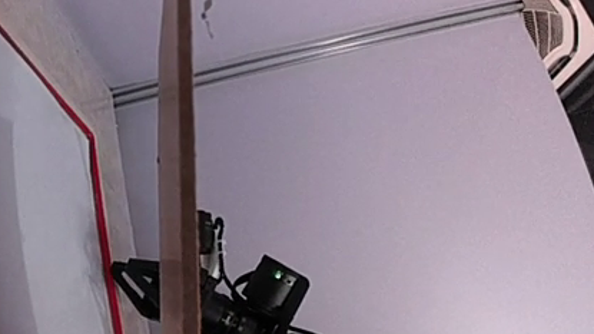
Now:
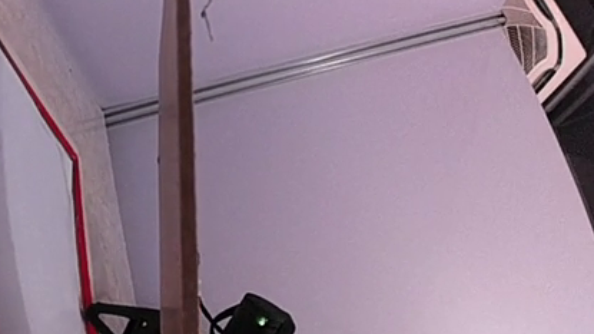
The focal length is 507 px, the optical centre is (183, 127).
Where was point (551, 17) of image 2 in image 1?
[568, 4]
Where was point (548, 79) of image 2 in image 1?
[564, 66]
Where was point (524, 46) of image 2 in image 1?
[540, 31]
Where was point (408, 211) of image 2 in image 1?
[419, 199]
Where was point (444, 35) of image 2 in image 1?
[460, 19]
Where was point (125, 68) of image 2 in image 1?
[133, 48]
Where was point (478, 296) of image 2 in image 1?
[488, 288]
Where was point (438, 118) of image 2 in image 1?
[452, 105]
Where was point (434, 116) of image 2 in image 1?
[448, 103]
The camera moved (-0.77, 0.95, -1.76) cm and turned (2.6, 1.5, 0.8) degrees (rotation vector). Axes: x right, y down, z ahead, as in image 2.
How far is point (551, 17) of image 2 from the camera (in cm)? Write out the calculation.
In image 1: (568, 4)
Lens distortion: too large to triangulate
Depth by eye ≈ 234.8 cm
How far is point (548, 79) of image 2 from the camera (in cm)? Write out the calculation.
In image 1: (564, 66)
Lens distortion: too large to triangulate
Depth by eye ≈ 245.1 cm
